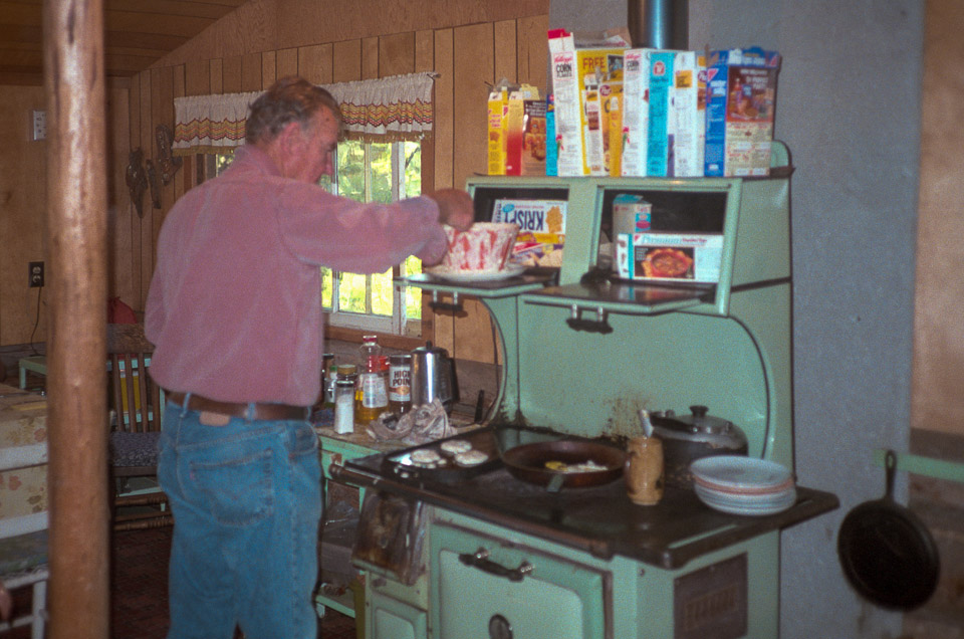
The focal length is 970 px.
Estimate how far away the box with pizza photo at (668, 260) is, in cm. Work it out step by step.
Opposite edges: (615, 256), (721, 259)
Real span ≈ 22.3 cm
Apparent span = √((721 − 615)² + (259 − 256)²) = 106 px
Distance from the camera = focal length × real span / apparent span = 970 × 22.3 / 106 = 204.1 cm
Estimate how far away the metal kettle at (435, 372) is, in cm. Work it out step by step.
Opposite edges: (427, 342), (427, 403)
Real span ≈ 18.5 cm
Apparent span = 403 − 342 = 61 px
Distance from the camera = focal length × real span / apparent span = 970 × 18.5 / 61 = 294.2 cm
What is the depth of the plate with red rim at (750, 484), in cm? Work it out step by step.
Opposite edges: (694, 485), (794, 483)
Real span ≈ 19.8 cm
Apparent span = √((794 − 694)² + (485 − 483)²) = 100 px
Distance from the camera = focal length × real span / apparent span = 970 × 19.8 / 100 = 192.1 cm
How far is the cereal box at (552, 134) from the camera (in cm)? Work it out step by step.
Opposite edges: (551, 93), (551, 176)
Real span ≈ 19.7 cm
Apparent span = 176 − 93 = 83 px
Distance from the camera = focal length × real span / apparent span = 970 × 19.7 / 83 = 230.2 cm
